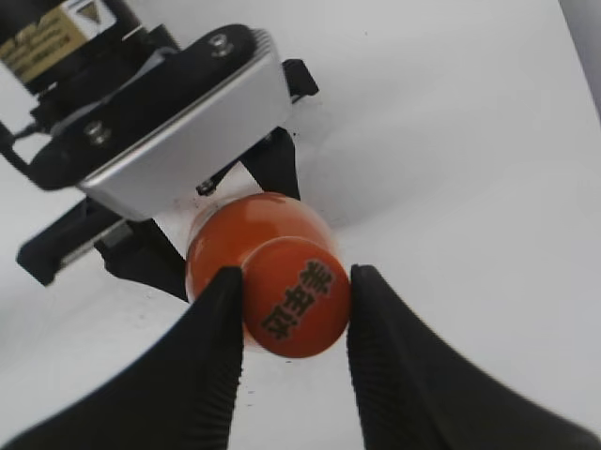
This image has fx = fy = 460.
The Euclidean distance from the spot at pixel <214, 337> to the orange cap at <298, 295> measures 0.03 metres.
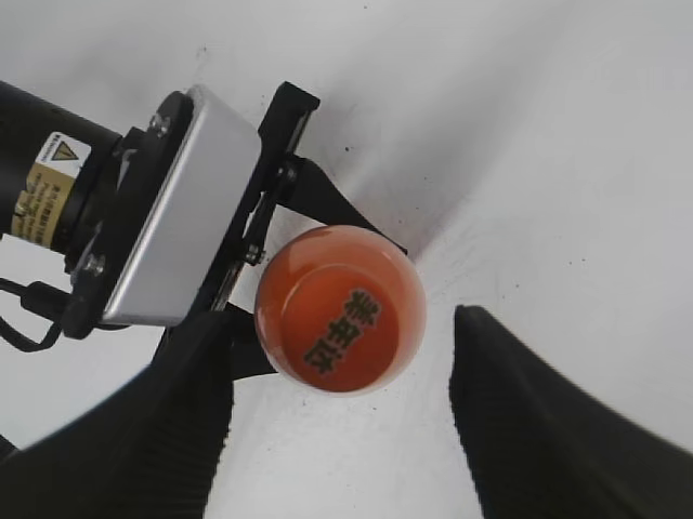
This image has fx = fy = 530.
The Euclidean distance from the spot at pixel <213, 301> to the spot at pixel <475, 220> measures 0.21 metres.
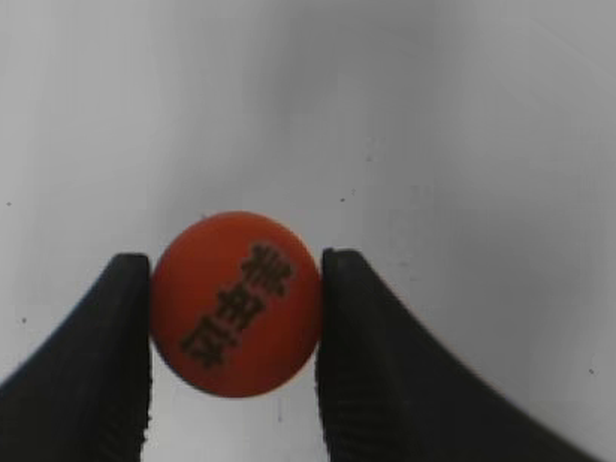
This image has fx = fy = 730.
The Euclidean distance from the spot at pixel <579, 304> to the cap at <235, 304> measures 0.11 metres.
